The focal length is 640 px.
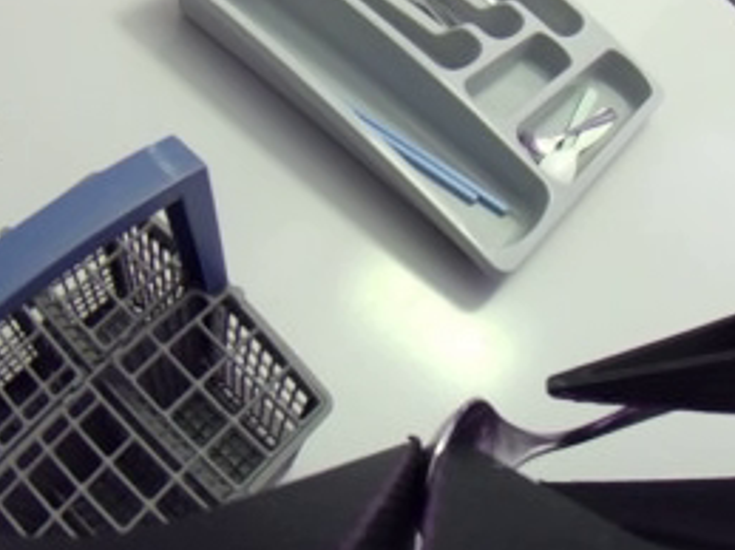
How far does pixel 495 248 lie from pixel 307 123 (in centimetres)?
16.2

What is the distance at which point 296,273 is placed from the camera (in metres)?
0.40

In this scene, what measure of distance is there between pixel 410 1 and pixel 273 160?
0.22m

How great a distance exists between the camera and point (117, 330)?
0.24m

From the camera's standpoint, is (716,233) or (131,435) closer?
(131,435)

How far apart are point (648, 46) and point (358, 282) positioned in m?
0.44

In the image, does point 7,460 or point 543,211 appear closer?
point 7,460

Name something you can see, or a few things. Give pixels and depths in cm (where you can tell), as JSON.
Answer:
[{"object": "basket", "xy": [58, 418], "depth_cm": 21.5}, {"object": "spoon", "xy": [506, 435]}]

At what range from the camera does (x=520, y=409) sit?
1.273 feet

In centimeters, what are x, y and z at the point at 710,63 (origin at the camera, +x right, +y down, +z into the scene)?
(38.4, -24.6, 63.0)

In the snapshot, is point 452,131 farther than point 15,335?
Yes

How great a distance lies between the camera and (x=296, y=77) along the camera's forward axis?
407 mm

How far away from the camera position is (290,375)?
0.812 feet

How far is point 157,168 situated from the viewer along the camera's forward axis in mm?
170

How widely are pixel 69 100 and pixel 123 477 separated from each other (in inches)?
12.58

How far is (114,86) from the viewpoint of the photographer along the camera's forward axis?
1.436 ft

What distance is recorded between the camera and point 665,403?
0.425ft

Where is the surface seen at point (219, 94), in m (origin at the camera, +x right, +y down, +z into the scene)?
(-0.111, -0.132, 0.453)
